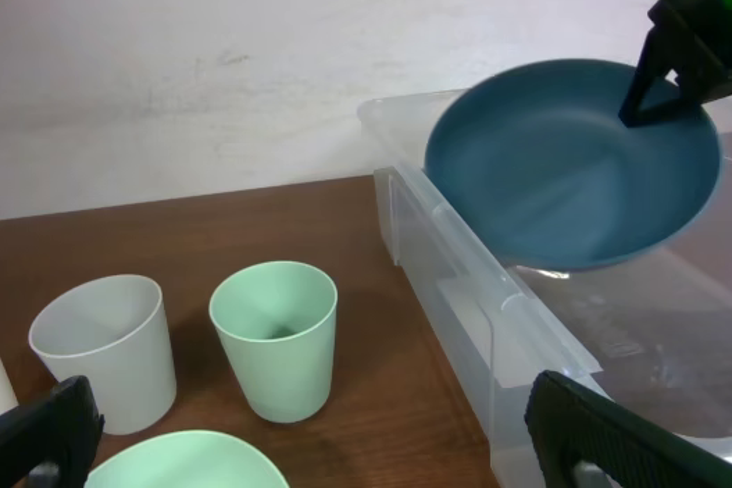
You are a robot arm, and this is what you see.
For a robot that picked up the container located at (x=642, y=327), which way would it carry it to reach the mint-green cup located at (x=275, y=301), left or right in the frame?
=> left
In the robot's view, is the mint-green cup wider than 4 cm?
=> yes
